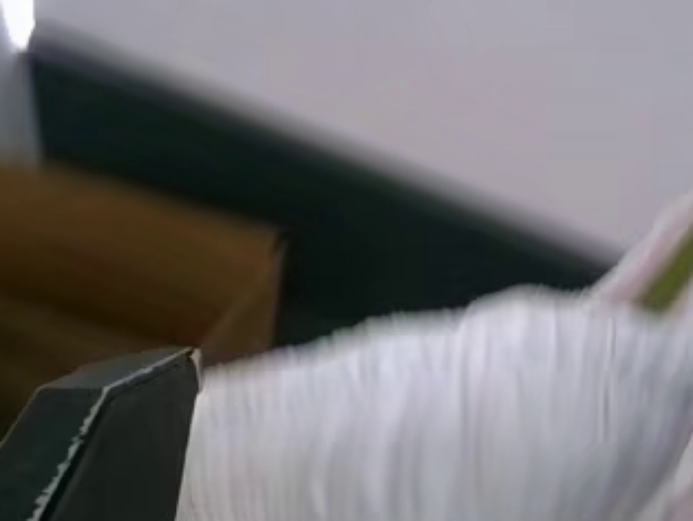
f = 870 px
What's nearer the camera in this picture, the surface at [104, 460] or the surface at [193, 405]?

The surface at [104, 460]

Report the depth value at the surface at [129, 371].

Roughly 88 mm

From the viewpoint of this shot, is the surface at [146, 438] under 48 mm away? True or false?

False

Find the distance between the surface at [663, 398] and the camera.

Roughly 106 mm

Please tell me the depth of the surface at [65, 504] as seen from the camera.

Roughly 65 mm

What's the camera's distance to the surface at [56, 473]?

Roughly 67 mm

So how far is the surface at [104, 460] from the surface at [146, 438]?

Roughly 11 mm

